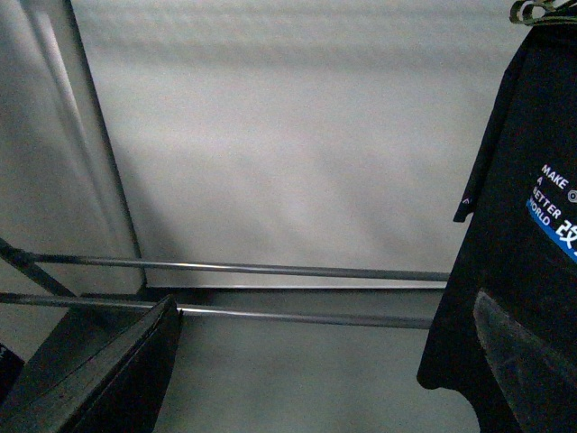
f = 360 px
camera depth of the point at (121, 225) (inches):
59.7
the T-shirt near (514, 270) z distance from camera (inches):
22.4
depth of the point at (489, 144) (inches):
22.3
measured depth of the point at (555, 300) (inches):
19.7
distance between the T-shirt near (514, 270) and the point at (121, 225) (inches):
56.3
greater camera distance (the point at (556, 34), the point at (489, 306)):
point at (556, 34)
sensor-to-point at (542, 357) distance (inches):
3.0
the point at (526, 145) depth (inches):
20.3
